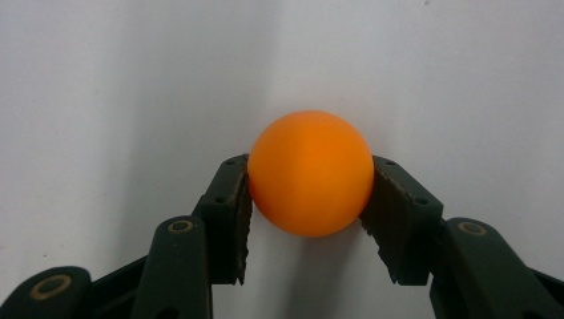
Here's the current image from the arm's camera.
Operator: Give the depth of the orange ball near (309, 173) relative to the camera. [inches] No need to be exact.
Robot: 3 in.
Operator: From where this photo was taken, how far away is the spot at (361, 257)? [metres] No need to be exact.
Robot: 0.12 m.
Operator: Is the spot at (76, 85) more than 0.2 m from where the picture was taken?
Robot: No.
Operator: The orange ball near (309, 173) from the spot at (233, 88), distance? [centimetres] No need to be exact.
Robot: 7 cm.
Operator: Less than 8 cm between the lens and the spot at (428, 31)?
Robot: No.
